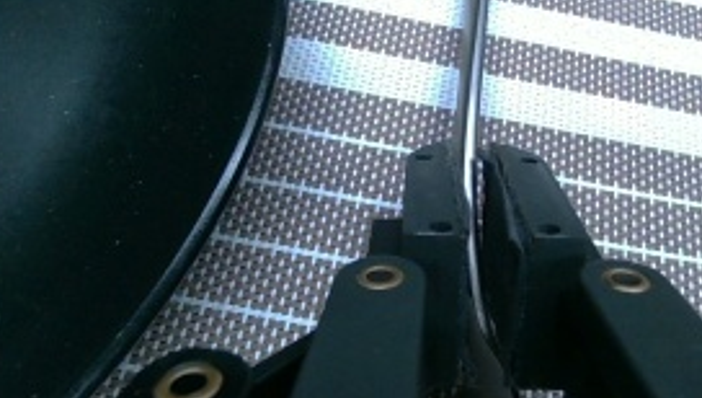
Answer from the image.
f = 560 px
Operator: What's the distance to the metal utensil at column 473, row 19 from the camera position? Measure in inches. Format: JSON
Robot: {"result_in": 5.0}
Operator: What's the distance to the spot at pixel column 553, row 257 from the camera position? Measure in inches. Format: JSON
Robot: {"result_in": 2.8}
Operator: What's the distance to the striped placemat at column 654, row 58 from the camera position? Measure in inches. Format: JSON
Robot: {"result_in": 5.0}
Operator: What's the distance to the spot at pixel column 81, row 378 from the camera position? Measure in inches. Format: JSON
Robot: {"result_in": 3.0}
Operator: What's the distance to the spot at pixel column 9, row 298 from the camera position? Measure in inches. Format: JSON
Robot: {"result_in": 3.8}
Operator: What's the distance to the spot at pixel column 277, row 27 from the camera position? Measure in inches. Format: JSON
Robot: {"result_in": 3.9}
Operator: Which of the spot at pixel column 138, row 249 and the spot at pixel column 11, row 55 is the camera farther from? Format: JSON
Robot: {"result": "spot at pixel column 11, row 55"}
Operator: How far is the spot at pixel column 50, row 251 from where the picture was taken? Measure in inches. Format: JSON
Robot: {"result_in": 3.9}
